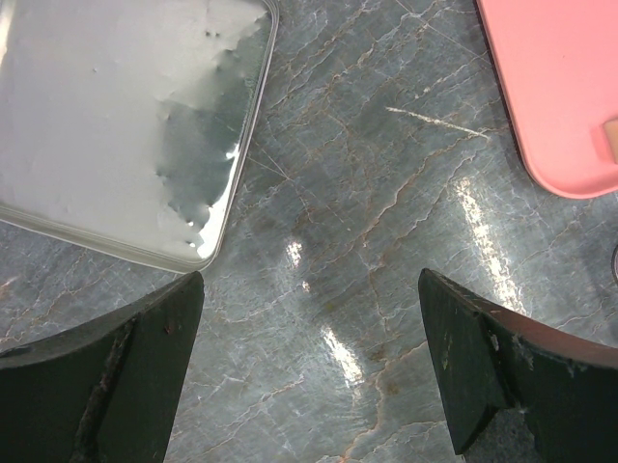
The metal lid located at x=106, y=116 sits on which side of the fingers, left or right?
A: left
B: right

A

What's the forward offset of the metal lid located at x=106, y=116 from the fingertips along the tool axis?
A: 24.6 centimetres
B: 13.3 centimetres

B

